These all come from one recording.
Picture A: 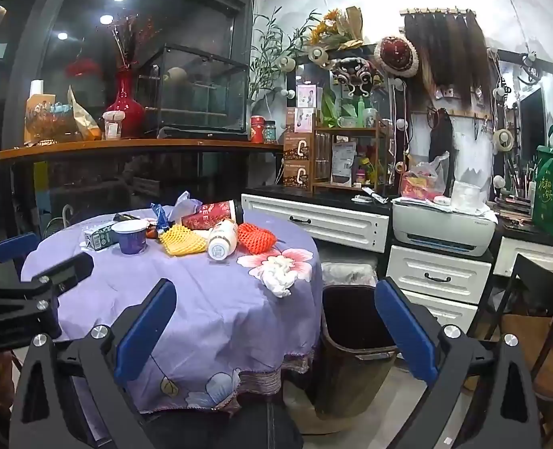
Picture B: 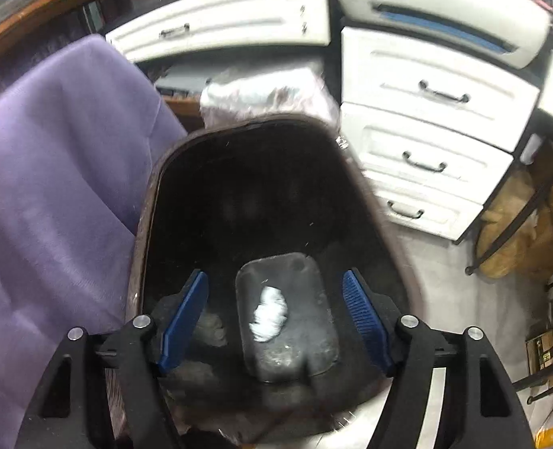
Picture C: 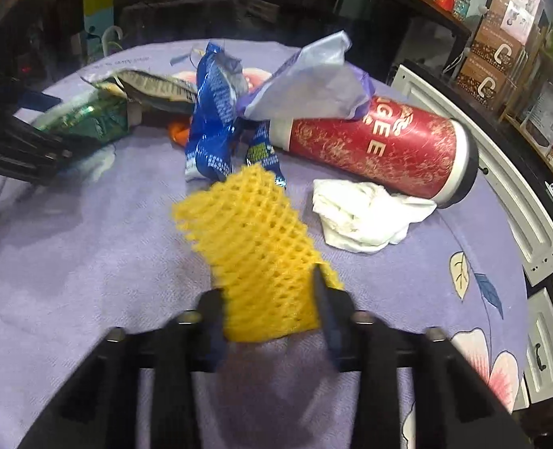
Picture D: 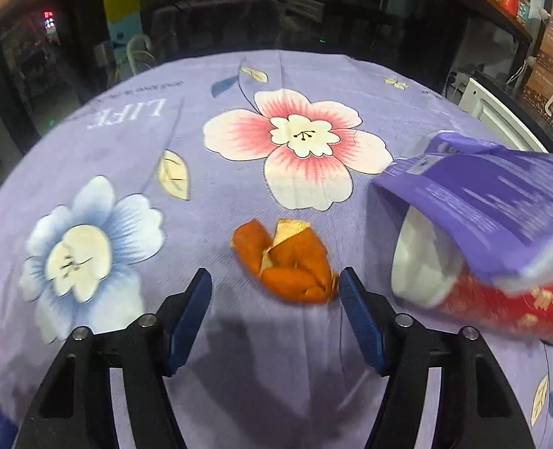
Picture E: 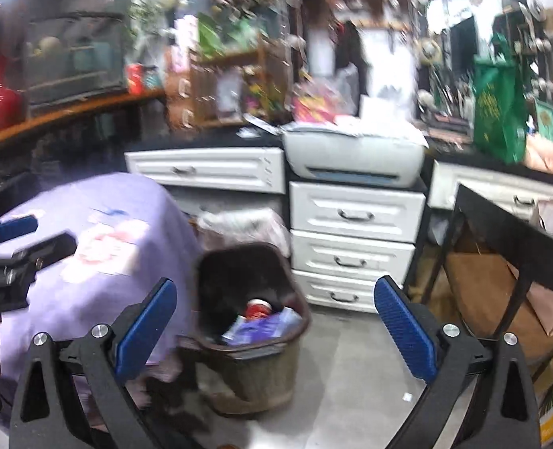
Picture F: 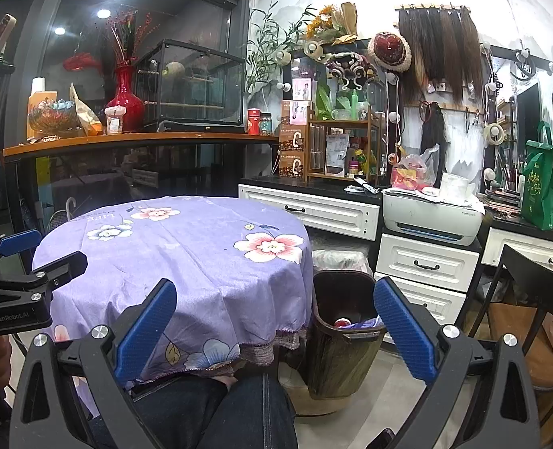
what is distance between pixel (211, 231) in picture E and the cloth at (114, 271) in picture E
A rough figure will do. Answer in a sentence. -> The real-world distance between pixel (211, 231) in picture E and the cloth at (114, 271) in picture E is approximately 27 in.
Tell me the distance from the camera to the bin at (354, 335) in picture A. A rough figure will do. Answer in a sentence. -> The distance from the camera to the bin at (354, 335) in picture A comes out to 29 in.
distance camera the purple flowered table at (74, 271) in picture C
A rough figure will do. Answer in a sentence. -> The z-distance from the camera to the purple flowered table at (74, 271) in picture C is 5 in.
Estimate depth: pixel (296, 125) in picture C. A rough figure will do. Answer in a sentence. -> The distance between the lens and pixel (296, 125) in picture C is 7 in.
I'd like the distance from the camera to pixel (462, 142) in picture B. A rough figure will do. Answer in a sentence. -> As far as I can tell, pixel (462, 142) in picture B is 16 in from the camera.
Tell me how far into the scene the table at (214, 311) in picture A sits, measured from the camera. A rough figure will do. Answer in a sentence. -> The range from the camera to the table at (214, 311) in picture A is 12 in.
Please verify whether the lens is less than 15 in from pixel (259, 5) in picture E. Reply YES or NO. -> NO
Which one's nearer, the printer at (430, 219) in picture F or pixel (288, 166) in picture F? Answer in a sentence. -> Looking at the printer at (430, 219) in picture F and pixel (288, 166) in picture F, what sits nearer the lens is the printer at (430, 219) in picture F.
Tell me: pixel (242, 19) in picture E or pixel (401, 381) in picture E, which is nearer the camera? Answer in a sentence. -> Between pixel (242, 19) in picture E and pixel (401, 381) in picture E, the one more in the foreground is pixel (401, 381) in picture E.
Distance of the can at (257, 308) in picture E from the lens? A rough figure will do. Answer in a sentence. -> Along the camera's viewing axis, the can at (257, 308) in picture E is 26 in out.
